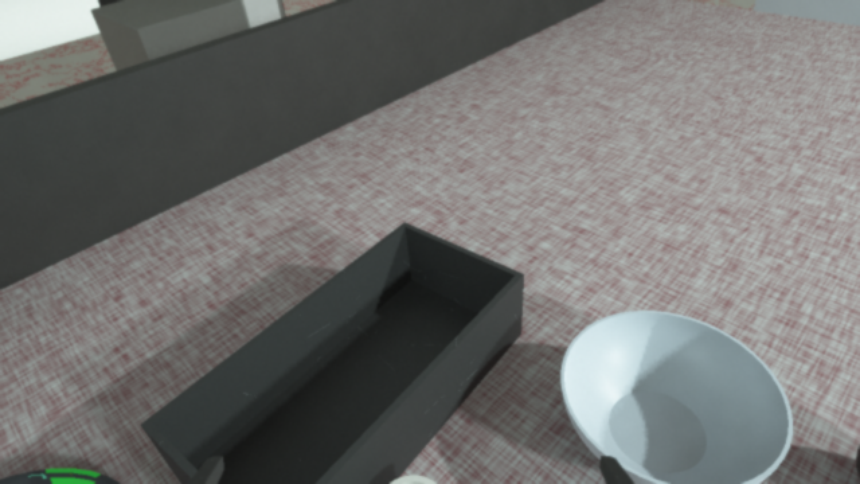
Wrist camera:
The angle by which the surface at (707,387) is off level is 42 deg.
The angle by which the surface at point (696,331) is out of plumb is 13 deg.
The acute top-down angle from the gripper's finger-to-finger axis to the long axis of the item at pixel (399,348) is 50 deg.
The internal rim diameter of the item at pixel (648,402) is 13.0 centimetres.
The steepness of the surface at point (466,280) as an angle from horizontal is 90 deg.
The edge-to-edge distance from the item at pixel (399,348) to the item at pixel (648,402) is 5.3 centimetres.
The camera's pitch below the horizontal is 38 deg.
